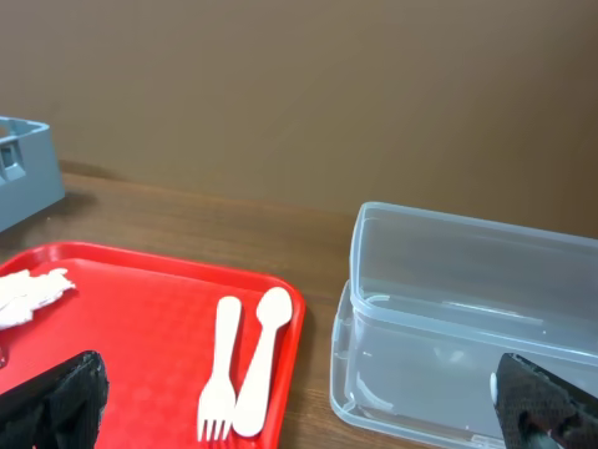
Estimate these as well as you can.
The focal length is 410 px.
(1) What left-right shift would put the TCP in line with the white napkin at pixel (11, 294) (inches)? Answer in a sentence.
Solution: Relative to the jaws, the side-to-side position of the white napkin at pixel (11, 294) is 9.5 inches to the left.
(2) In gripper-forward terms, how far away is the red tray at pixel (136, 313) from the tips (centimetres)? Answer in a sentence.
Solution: The axial distance from the jaws to the red tray at pixel (136, 313) is 23.1 centimetres.
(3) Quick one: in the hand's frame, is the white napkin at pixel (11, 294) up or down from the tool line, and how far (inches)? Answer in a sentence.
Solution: In the gripper's own frame, the vertical correction needed to align with the white napkin at pixel (11, 294) is 4.7 inches down.
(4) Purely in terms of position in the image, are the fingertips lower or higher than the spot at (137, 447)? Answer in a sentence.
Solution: The fingertips are higher in the image.
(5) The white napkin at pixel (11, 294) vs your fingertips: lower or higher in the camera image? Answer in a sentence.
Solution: The white napkin at pixel (11, 294) is higher in the camera image.
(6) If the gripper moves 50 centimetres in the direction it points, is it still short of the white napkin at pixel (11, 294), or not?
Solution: No
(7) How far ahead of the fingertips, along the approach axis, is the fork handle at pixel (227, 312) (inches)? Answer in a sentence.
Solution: In the gripper's forward direction, the gap from the tips to the fork handle at pixel (227, 312) measures 9.2 inches.
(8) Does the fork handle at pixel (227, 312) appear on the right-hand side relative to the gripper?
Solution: No
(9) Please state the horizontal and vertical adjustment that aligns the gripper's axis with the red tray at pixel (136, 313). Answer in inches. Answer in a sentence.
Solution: To center the red tray at pixel (136, 313) on the tool axis, the gripper moves 6.0 inches to the left and 6.3 inches down.
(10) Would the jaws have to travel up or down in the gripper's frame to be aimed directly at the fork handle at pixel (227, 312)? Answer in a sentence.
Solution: In the gripper frame, the vertical direction toward the fork handle at pixel (227, 312) is down.
